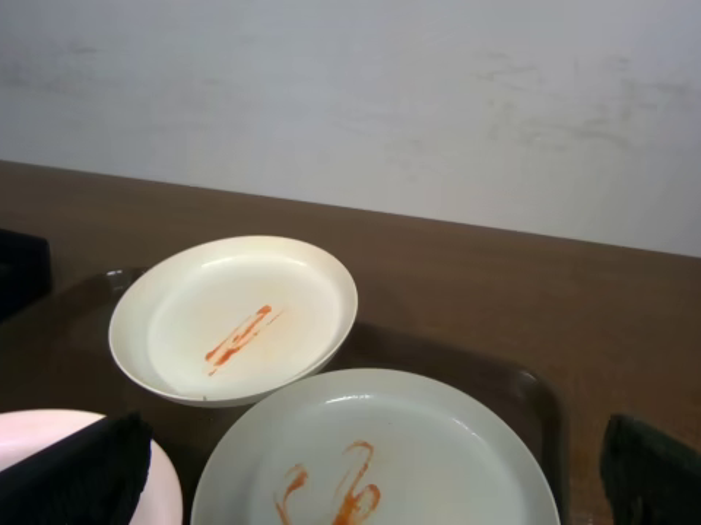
the point at column 532, row 324 vs the point at column 76, row 401 farther: point at column 532, row 324
nearest pick (the point at column 253, row 107, the point at column 438, row 51): point at column 438, row 51
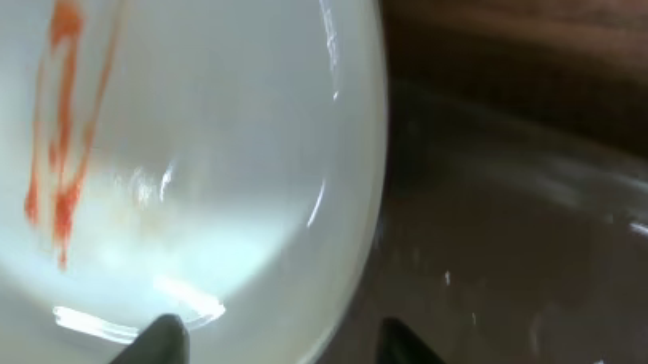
nearest pick (the point at column 58, row 291, the point at column 561, row 331): point at column 561, row 331
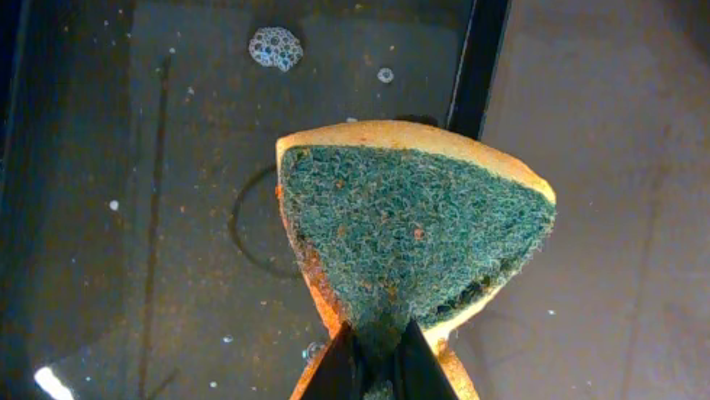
nearest pick (the point at column 300, row 232, the point at column 154, row 352): point at column 300, row 232
